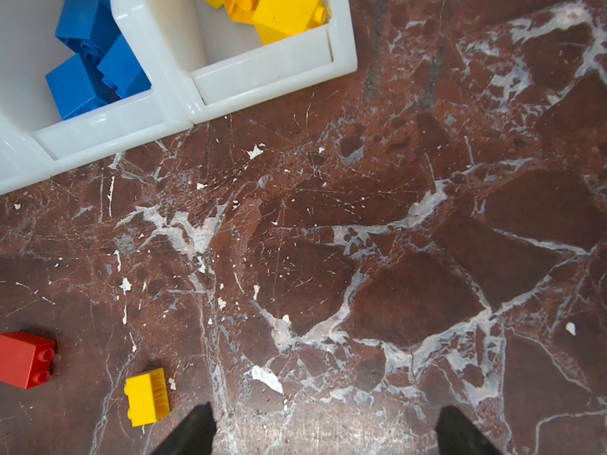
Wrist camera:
(1) Suppose the small yellow plastic brick at (146, 386) is rotated so it points at the red lego brick at (21, 358). Does it then point left or right in the camera's view?
Solution: left
(2) If this photo were printed as a transparency, would the blue lego at (79, 91) appear on the left or right when viewed face-down?
Solution: right
(3) If horizontal pixel positions are counted from the image's right edge, is the blue lego at (79, 91)'s value smaller or larger than the gripper's?
Solution: larger
(4) To drag a selection box from the center of the blue lego at (79, 91) to the center of the small yellow plastic brick at (146, 386) in top-origin pixel coordinates, would the y displacement be negative or positive?
Solution: positive
